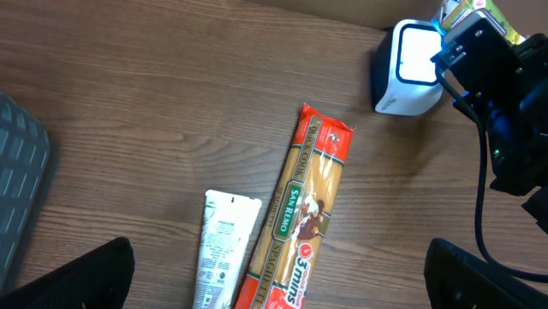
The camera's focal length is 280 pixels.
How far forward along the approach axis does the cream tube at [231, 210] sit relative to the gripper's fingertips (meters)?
In the pointing direction, the distance still to close between the jaws and the cream tube at [231, 210] is 0.228 m.
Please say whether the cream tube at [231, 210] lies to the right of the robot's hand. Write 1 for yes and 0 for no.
0
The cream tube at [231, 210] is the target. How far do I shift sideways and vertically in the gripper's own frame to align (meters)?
The sideways and vertical offset from the gripper's axis to the cream tube at [231, 210] is 0.058 m to the left and 0.156 m down.
